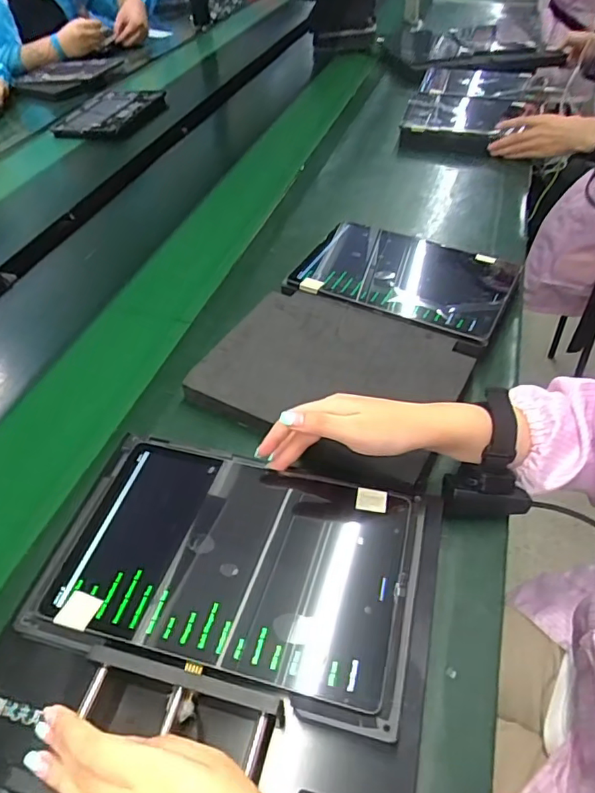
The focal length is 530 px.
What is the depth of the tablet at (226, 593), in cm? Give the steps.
Edges: (69, 553), (395, 642)
Real span: about 26.7 cm
Apparent span = sqrt((395 - 69)^2 + (642 - 553)^2) = 338 px
Distance = focal length * real span / apparent span = 530 * 26.7 / 338 = 41.9 cm
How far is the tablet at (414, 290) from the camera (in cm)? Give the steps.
Edges: (308, 254), (505, 305)
Real span: about 25.9 cm
Apparent span = sqrt((505 - 308)^2 + (305 - 254)^2) = 203 px
Distance = focal length * real span / apparent span = 530 * 25.9 / 203 = 67.6 cm
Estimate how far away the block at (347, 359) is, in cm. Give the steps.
Edges: (185, 376), (432, 457)
Real span: about 28.0 cm
Apparent span = sqrt((432 - 185)^2 + (457 - 376)^2) = 260 px
Distance = focal length * real span / apparent span = 530 * 28.0 / 260 = 57.1 cm
